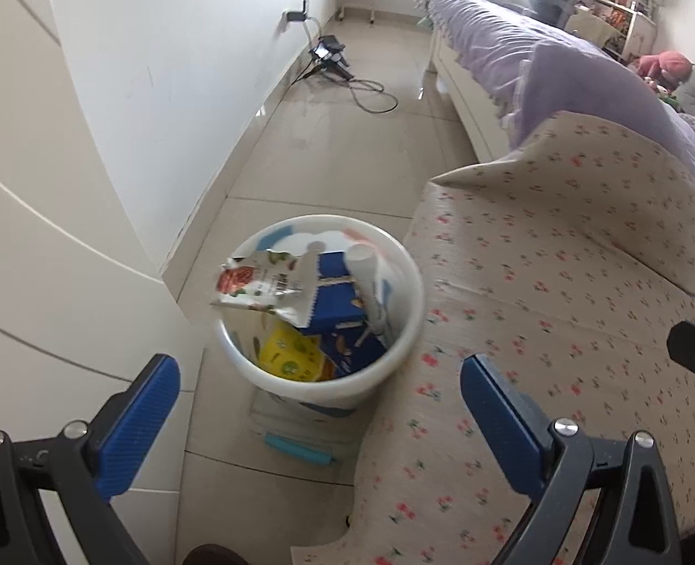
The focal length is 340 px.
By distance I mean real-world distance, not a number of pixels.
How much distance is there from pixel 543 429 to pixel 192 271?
2.281 ft

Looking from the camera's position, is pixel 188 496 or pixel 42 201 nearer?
pixel 42 201

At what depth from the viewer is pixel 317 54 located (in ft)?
3.934

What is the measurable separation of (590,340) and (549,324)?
58mm

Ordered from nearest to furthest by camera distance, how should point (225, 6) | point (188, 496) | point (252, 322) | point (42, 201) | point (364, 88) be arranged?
point (42, 201), point (252, 322), point (188, 496), point (225, 6), point (364, 88)

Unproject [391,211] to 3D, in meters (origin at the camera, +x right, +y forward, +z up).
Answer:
(0.109, 0.809, 0.175)

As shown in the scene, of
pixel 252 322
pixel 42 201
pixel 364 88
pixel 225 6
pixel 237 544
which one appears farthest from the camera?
pixel 364 88

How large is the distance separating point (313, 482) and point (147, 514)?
0.254 m

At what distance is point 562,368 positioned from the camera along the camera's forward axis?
25.4cm

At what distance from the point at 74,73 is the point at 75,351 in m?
0.314

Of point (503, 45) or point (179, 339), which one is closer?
point (179, 339)

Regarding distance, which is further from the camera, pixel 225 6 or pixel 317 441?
pixel 225 6

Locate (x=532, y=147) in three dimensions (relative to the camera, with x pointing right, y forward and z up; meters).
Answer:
(0.211, 0.311, 0.146)

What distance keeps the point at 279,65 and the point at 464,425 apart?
1251 mm

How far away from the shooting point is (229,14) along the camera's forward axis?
21.83 inches

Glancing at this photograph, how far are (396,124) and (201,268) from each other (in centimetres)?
82.3

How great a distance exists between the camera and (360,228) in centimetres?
33.6

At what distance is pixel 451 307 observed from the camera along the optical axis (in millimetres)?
278

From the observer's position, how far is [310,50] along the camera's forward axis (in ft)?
3.872

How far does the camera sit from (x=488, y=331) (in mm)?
269

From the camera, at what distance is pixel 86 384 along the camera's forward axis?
8.77 inches

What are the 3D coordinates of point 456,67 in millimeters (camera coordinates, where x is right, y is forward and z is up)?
(446, 1067, 826)

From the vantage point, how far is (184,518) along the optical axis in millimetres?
383
